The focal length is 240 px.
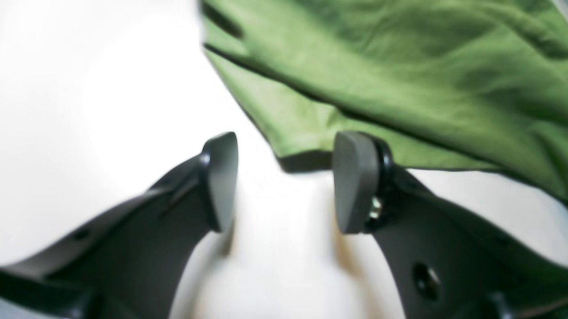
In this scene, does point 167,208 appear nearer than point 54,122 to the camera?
Yes

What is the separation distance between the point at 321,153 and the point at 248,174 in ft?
0.16

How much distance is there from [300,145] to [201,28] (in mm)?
104

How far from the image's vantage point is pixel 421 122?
0.563 feet

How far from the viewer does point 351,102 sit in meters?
0.17

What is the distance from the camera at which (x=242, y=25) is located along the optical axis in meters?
0.16

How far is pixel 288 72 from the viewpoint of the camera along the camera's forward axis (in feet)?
0.53

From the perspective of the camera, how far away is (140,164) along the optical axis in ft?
0.42

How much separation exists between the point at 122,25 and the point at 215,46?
0.185 feet

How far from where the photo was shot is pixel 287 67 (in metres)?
0.16

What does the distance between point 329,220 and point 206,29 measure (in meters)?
0.15

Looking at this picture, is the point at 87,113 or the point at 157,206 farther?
the point at 87,113

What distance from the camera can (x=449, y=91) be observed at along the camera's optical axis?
18.6 centimetres

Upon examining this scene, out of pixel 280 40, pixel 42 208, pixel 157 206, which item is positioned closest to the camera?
pixel 157 206

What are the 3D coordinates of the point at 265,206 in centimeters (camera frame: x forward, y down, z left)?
(13.8, 2.5, 1.4)

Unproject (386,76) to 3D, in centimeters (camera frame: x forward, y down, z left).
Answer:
(18.5, -6.6, -7.5)

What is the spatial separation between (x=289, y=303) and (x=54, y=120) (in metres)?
0.15

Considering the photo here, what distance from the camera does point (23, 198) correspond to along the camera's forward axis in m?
0.11

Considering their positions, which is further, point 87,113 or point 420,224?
point 87,113

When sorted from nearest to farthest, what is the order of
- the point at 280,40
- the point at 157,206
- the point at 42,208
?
the point at 157,206
the point at 42,208
the point at 280,40

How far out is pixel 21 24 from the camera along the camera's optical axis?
13.2cm

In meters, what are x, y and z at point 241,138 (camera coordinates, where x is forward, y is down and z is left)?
(0.147, -0.014, 0.029)

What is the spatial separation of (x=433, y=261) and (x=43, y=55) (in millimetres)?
205
